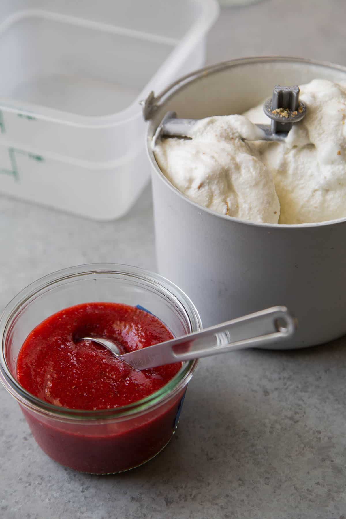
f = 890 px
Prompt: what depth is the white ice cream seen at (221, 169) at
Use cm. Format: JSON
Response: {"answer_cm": 54.2}

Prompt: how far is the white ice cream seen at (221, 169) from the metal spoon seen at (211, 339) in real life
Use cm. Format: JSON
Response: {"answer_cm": 11.1}

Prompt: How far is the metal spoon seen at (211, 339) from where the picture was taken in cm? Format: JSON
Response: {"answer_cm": 49.1}

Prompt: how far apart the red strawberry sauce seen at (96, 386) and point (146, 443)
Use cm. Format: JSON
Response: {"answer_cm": 4.5}

